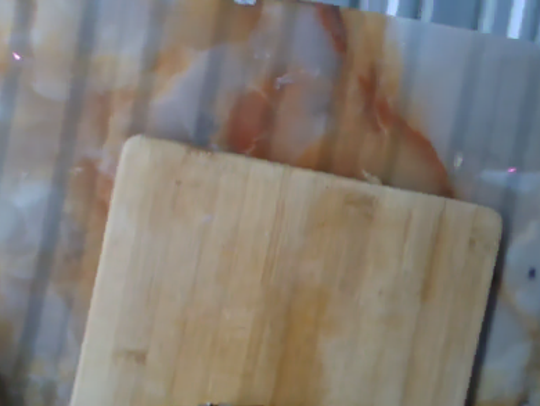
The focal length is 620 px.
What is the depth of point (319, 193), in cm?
37.8
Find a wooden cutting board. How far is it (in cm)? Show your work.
Location: (292, 286)
Opposite edges: (94, 292), (471, 368)
Span in the image = √((471 − 94)² + (368 − 292)²) = 385 px
True span ≈ 23.5 cm
Distance = focal length × true span / span in the image = 620 × 23.5 / 385 = 37.8 cm
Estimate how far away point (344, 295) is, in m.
0.381
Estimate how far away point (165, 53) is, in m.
0.387
